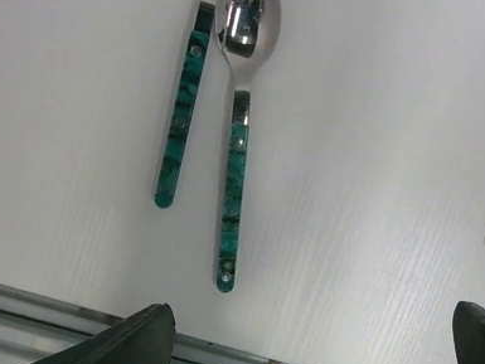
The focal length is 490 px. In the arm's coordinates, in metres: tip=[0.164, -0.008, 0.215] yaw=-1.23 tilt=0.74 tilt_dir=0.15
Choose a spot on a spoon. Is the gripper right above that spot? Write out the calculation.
Spoon: pixel (247, 10)
Spot straight below the gripper: (266, 237)
Offset right in the picture ≈ -0.010 m
Offset up in the picture ≈ 0.143 m
Picture right, in the arm's axes = (cos(yaw), sin(yaw)) = (cos(-1.23), sin(-1.23)) = (0.334, -0.942)
Picture up, in the arm's axes = (-sin(yaw), cos(yaw)) = (0.942, 0.334)
Move = offset right × picture right + offset up × picture up = -0.010 × (0.334, -0.942) + 0.143 × (0.942, 0.334) = (0.131, 0.057) m
New position = tip + move = (0.164, -0.008) + (0.131, 0.057) = (0.295, 0.049) m
Length of the move = √(0.131² + 0.057²) = 0.143 m
Lined up (within 0.02 m)? 0.143 ≥ 0.02, so no
